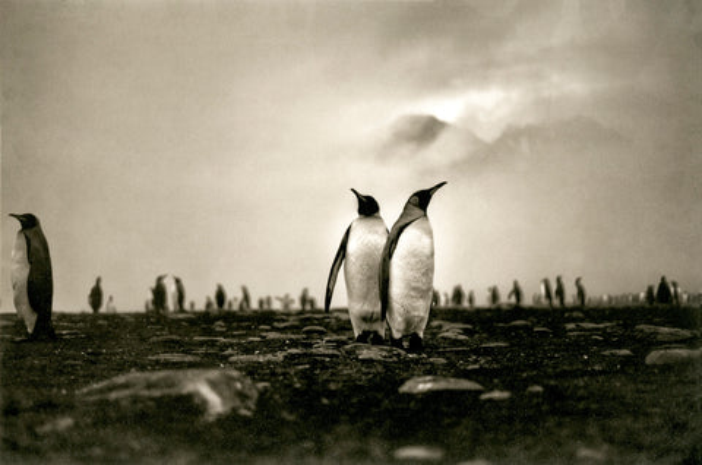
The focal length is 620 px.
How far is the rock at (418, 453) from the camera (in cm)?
193.6
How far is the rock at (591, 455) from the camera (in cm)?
200.6
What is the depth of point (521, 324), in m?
5.699
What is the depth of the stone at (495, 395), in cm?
241.8
